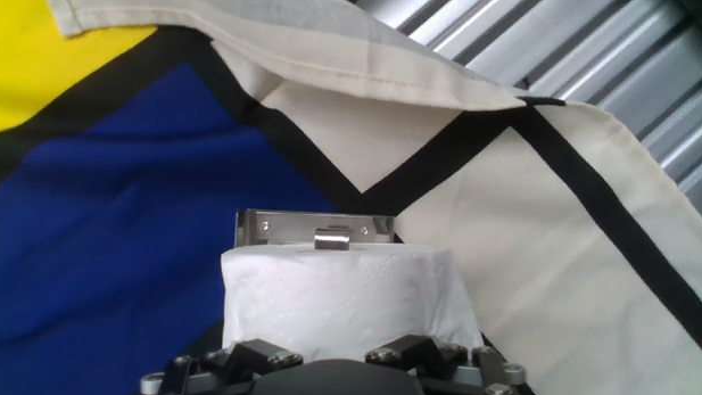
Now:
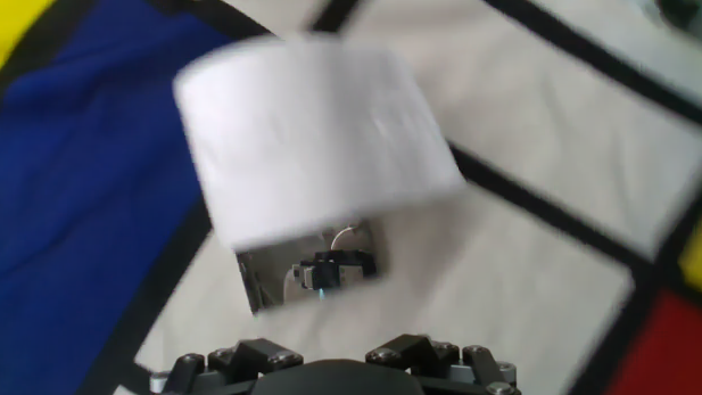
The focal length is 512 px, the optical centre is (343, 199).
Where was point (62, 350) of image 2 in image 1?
out of view
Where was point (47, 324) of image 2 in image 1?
out of view
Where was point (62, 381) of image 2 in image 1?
out of view
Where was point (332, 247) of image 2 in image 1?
out of view
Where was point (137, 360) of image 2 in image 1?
out of view
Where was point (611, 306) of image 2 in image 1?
out of view
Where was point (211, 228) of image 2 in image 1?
hidden
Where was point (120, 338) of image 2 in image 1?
out of view
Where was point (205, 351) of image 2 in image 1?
out of view
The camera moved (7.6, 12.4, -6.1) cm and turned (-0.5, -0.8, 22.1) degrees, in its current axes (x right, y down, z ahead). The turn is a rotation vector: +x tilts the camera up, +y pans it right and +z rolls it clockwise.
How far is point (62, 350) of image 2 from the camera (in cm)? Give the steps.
In image 1: out of view, so can't triangulate
Depth ≈ 39.0 cm
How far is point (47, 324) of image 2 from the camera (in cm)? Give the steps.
In image 1: out of view, so can't triangulate
Depth ≈ 39.0 cm
